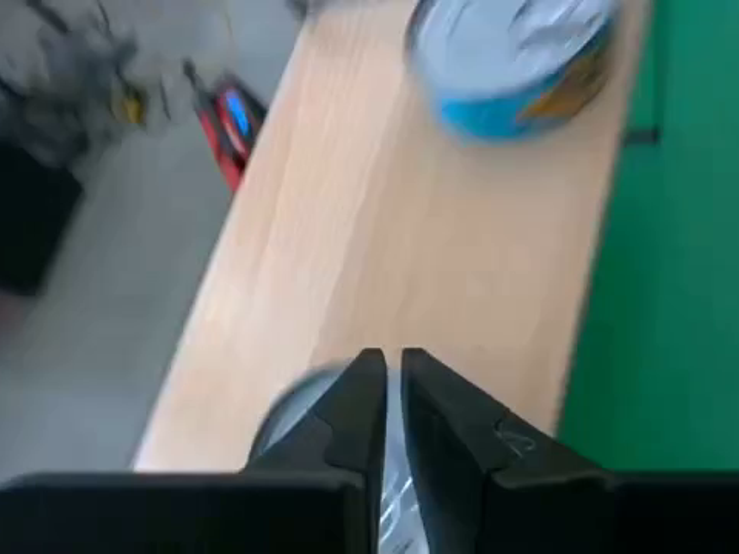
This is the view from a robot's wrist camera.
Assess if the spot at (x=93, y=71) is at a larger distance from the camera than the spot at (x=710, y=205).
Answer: Yes
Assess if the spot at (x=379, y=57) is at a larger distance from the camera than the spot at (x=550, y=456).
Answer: Yes
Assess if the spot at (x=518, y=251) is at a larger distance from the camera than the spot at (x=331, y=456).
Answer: Yes
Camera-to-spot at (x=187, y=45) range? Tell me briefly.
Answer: 235.1 centimetres from the camera.
